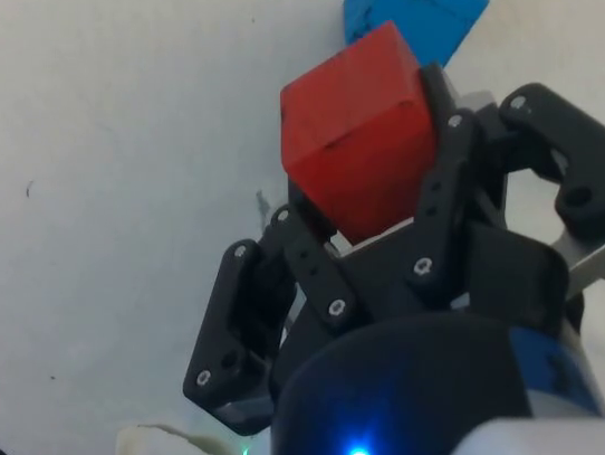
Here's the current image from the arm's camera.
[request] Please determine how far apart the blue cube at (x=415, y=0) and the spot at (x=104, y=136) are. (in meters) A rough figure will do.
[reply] Around 0.21 m
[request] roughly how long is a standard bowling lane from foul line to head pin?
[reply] it's about 18.3 metres, or 60 feet.
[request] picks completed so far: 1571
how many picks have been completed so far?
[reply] 1571 picks
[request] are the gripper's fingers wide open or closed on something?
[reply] closed on something
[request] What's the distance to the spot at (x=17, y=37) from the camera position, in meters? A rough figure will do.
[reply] Around 0.38 m
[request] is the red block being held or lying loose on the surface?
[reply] it's being held between the gripper's fingers.
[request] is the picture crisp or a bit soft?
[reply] a bit soft and blurry
